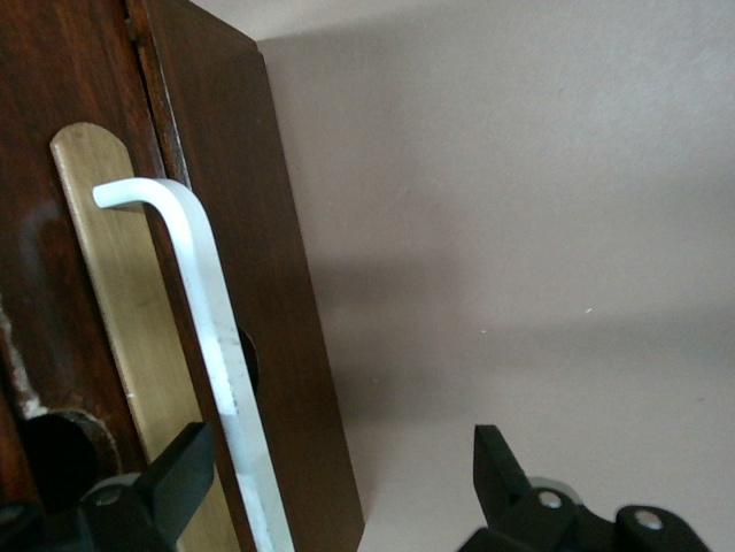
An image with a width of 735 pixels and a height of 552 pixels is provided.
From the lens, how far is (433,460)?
0.998ft

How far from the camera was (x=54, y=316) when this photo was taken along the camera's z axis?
0.124 meters

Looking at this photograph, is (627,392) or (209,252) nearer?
(209,252)

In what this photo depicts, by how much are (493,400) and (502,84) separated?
0.621 ft

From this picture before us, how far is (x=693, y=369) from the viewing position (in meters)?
0.249

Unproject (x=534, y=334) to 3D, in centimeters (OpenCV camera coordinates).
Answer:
(9.9, 3.2, 26.8)

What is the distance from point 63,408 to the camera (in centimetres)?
12.3

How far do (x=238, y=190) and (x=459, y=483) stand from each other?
0.238 meters

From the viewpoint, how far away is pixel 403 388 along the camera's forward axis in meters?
0.299

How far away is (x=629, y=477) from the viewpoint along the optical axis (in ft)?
0.891

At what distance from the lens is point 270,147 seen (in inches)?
10.45

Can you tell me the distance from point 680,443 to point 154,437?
281mm

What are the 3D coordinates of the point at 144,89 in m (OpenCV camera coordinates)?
(-0.087, -0.074, 0.170)

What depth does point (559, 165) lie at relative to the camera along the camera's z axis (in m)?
0.245

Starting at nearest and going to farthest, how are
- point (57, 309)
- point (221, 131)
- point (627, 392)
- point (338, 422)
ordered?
point (57, 309) → point (221, 131) → point (627, 392) → point (338, 422)

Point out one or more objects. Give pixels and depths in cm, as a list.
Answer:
- brass plate (121,334): 14.0 cm

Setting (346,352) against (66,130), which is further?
(346,352)

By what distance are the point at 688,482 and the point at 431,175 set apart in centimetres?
23.9
